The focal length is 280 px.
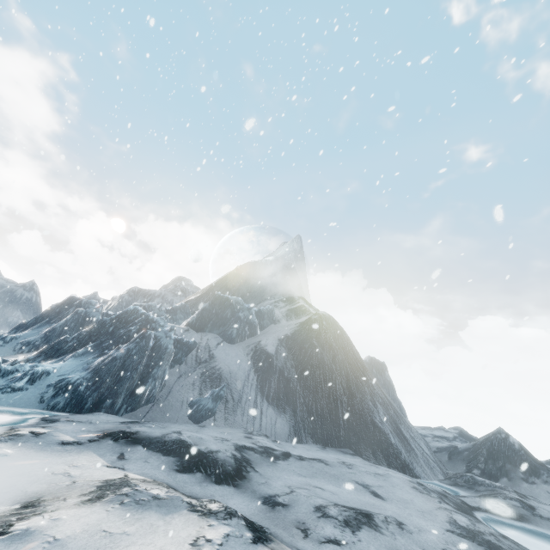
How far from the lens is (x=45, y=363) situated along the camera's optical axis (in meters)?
14.3

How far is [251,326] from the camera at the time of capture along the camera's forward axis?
24.2 metres

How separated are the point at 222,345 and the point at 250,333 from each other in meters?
3.30

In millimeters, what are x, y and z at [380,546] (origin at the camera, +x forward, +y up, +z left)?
(5359, -5301, -2052)

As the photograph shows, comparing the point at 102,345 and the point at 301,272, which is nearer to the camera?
the point at 102,345

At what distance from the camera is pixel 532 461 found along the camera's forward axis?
67.6ft

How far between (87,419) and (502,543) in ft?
43.6

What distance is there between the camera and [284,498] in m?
6.73

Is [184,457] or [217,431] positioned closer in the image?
[184,457]

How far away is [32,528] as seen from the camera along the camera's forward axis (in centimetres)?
348

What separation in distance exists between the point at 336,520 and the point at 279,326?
2108cm

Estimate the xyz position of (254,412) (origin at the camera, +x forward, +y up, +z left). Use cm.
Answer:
(1558, -781, 114)

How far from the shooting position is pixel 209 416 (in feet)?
47.3

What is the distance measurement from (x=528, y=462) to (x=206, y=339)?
25.8 m

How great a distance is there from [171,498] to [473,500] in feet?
47.1

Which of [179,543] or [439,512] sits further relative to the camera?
[439,512]

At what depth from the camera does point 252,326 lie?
24234 mm

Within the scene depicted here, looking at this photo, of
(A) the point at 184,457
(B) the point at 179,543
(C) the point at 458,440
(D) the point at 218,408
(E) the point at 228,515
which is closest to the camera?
(B) the point at 179,543

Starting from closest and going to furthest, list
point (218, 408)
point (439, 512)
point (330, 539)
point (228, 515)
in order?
point (228, 515) → point (330, 539) → point (439, 512) → point (218, 408)

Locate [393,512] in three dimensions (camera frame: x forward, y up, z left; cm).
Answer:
(768, -664, -330)

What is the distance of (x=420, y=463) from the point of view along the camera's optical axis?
1723 centimetres

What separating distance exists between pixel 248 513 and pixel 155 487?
2.08 meters

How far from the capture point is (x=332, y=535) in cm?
529
